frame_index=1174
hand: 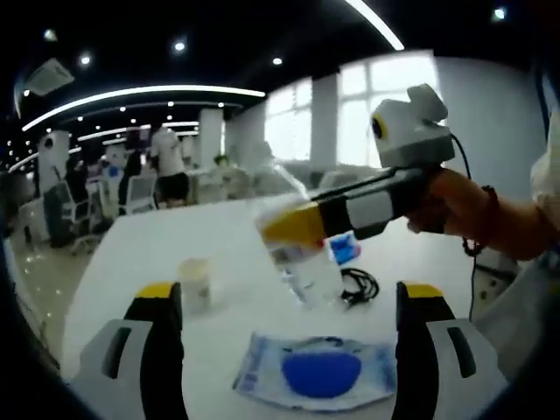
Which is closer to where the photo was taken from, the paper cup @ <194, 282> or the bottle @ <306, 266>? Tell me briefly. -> The bottle.
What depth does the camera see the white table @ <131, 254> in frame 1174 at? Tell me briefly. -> 16.1 inches from the camera.
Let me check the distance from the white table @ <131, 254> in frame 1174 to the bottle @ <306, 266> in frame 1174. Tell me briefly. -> Close to 22.2 inches.
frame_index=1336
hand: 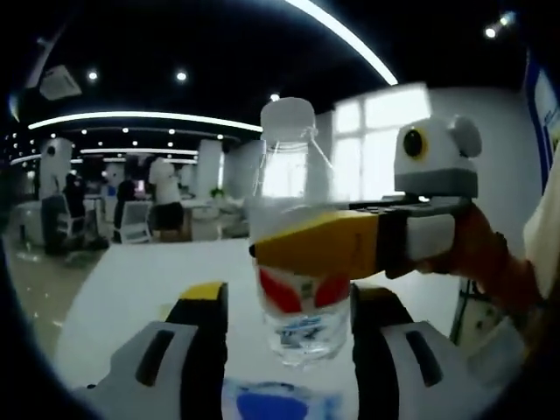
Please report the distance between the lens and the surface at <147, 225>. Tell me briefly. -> About 75.5 inches.
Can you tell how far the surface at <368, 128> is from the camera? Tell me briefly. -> 93.2 inches, roughly.
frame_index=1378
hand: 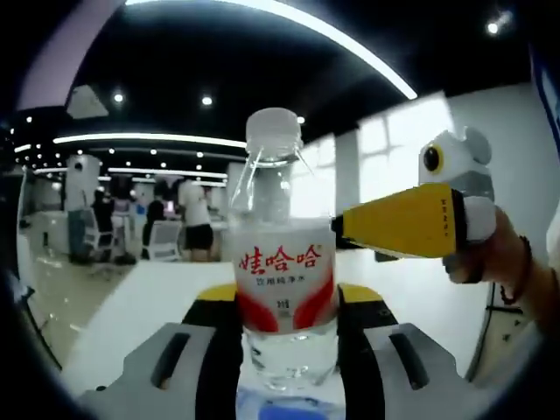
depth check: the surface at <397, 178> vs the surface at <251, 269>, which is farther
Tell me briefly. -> The more distant is the surface at <397, 178>.
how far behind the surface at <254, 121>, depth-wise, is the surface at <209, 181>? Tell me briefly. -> The surface at <209, 181> is 218.3 inches farther back.
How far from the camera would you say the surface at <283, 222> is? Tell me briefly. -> Its depth is about 3.1 inches.
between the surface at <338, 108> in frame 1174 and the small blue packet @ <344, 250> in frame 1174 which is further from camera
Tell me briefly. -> The surface at <338, 108> in frame 1174 sits farther back.
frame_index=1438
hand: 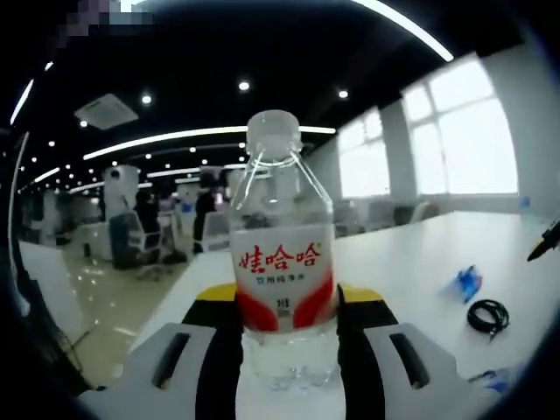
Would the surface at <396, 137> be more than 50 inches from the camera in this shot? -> yes
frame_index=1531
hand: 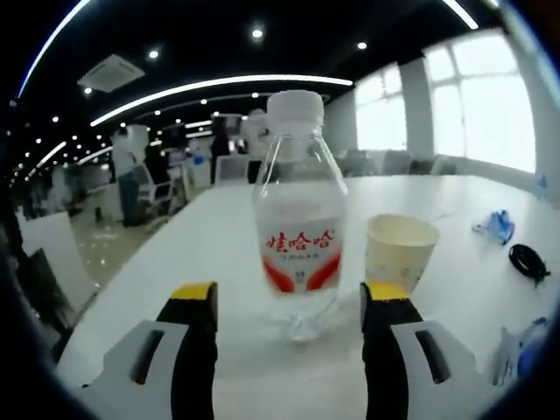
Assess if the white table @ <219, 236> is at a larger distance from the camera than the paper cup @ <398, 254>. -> yes
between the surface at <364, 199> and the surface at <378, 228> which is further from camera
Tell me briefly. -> The surface at <364, 199> is further away.
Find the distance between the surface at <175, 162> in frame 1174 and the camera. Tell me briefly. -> Estimated at 85.7 inches.
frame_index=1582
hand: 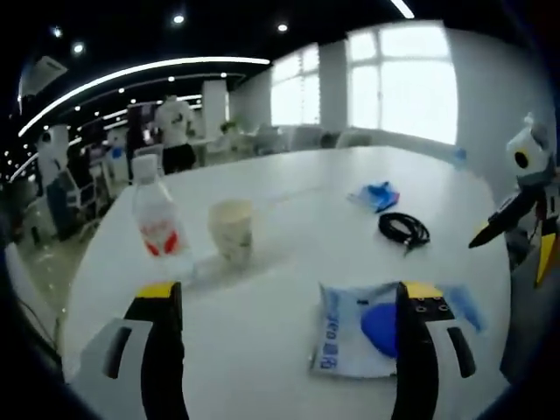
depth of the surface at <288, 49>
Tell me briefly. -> 121.9 inches, roughly.
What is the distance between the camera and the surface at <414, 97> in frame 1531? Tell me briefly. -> 82.9 inches from the camera.
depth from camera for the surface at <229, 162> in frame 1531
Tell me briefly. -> I'd estimate 79.2 inches.
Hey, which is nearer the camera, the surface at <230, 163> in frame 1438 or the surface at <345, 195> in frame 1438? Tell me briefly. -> The surface at <345, 195> in frame 1438, by the look of it.
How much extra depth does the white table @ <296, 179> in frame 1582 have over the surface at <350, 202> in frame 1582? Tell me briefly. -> Roughly 6.7 inches farther from the camera.
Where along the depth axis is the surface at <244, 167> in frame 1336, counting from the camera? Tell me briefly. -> I'd say 218.7 inches.
